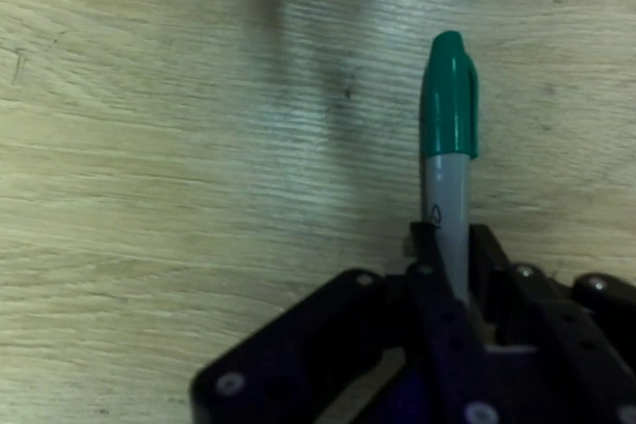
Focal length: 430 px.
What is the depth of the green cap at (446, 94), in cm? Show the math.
Real size ~ 2.3 cm
Endpoints: (421, 94), (477, 94)
Size in pixels = 477 - 421 = 56 px
Depth = focal length * real size / size in pixels = 430 * 2.3 / 56 = 17.7 cm
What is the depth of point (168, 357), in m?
0.179
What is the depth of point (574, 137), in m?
0.189
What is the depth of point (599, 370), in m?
0.080
